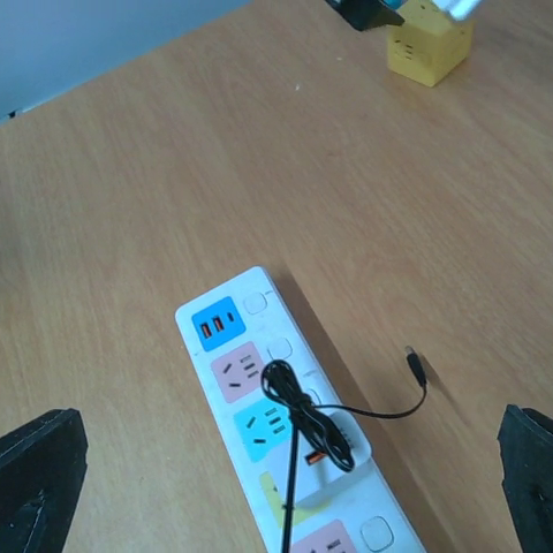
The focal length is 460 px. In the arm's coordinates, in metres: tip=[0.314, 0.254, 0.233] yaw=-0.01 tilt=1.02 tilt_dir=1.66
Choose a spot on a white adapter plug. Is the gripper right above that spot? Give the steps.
White adapter plug: pixel (320, 480)
Going straight down, the gripper lands at: (347, 511)
Gap right in the picture ≈ -0.009 m
Gap up in the picture ≈ 0.010 m
Picture right, in the arm's axes = (cos(yaw), sin(yaw)) = (cos(-0.01), sin(-0.01)) = (1.000, -0.010)
Picture up, in the arm's axes = (-sin(yaw), cos(yaw)) = (0.010, 1.000)
Move = gap right × picture right + gap up × picture up = -0.009 × (1.000, -0.010) + 0.010 × (0.010, 1.000) = (-0.009, 0.010) m
New position = tip + move = (0.314, 0.254) + (-0.009, 0.010) = (0.305, 0.264) m
Length of the move = √((-0.009)² + 0.010²) = 0.013 m
Lined up (within 0.02 m)? 0.013 < 0.02, so yes
